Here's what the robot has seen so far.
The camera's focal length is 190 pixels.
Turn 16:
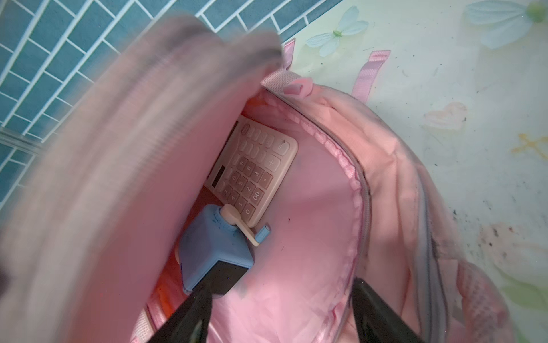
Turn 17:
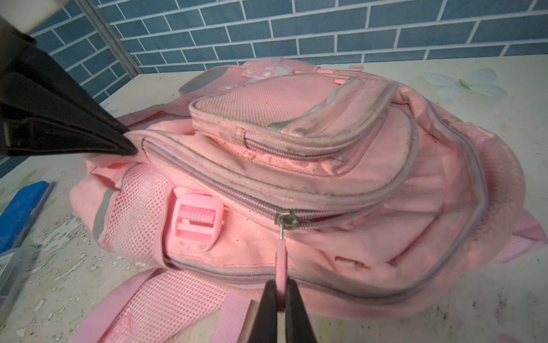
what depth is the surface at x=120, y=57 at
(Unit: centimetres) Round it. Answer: It's 65 cm away.
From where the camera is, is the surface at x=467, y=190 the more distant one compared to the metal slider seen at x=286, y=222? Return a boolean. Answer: true
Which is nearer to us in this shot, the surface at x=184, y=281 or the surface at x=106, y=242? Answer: The surface at x=106, y=242 sits closer.
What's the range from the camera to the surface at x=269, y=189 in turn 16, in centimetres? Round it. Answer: Its depth is about 20 cm.
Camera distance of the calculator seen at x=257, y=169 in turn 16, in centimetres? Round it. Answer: Looks like 21 cm.
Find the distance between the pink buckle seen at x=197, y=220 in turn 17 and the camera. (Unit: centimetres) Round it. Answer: About 16 cm from the camera.
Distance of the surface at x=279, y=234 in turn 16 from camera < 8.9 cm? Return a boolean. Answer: false
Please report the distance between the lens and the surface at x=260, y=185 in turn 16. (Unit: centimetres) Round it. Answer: I'd estimate 21 cm.
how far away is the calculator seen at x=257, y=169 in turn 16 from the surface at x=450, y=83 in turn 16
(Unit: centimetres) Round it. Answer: Looks like 25 cm.
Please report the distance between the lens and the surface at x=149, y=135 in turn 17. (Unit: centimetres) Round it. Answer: Its depth is about 15 cm.
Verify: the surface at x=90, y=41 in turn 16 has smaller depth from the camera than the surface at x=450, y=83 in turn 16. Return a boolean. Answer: false
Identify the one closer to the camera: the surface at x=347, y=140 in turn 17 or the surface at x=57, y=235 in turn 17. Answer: That's the surface at x=347, y=140 in turn 17.
